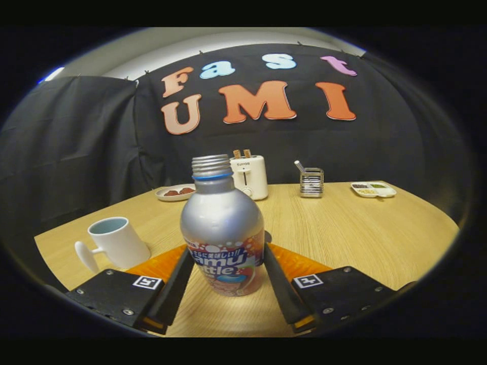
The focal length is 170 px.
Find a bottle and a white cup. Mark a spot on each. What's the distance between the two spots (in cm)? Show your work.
Bottle: at (222, 228), depth ≈ 10.4 cm
White cup: at (117, 242), depth ≈ 19.9 cm
Difference in the image plane ≈ 16.9 cm
Depth difference = 19.9 - 10.4 = 9.5 cm
Total distance = sqrt(difference in the image plane^2 + depth difference^2) = sqrt(16.9^2 + 9.5^2) = 19.4 cm
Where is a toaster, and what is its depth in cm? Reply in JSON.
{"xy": [250, 176], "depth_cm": 52.0}
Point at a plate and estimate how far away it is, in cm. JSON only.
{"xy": [163, 197], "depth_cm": 62.0}
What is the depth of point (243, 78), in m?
0.69
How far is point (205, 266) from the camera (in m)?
0.12
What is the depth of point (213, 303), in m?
0.15
